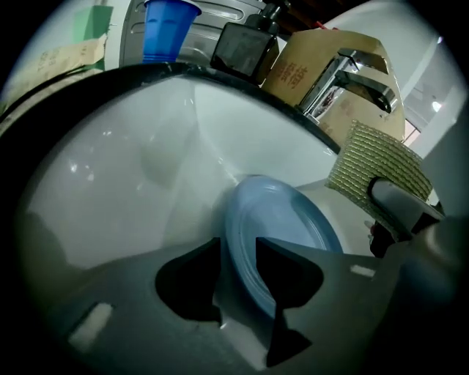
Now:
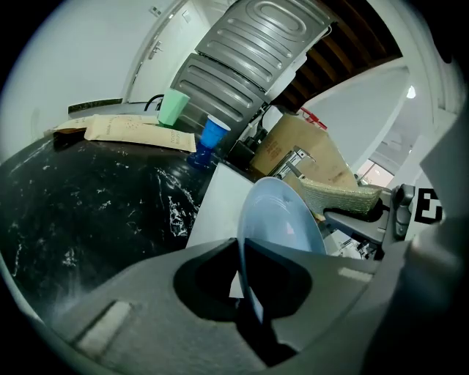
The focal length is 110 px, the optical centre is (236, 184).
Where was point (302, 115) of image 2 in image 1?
[322, 29]
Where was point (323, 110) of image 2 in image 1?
out of view
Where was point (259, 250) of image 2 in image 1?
on the gripper
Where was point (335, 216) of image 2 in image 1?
moved
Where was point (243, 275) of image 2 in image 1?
on the gripper
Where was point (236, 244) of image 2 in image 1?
on the gripper
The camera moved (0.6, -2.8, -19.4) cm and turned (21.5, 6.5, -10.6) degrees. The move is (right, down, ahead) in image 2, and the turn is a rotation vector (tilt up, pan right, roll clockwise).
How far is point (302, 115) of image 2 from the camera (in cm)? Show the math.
In image 1: (322, 29)
Lens distortion: too large to triangulate
Depth: about 58.7 cm
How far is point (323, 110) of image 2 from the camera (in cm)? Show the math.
In image 1: out of view, so can't triangulate
Depth: about 114.9 cm
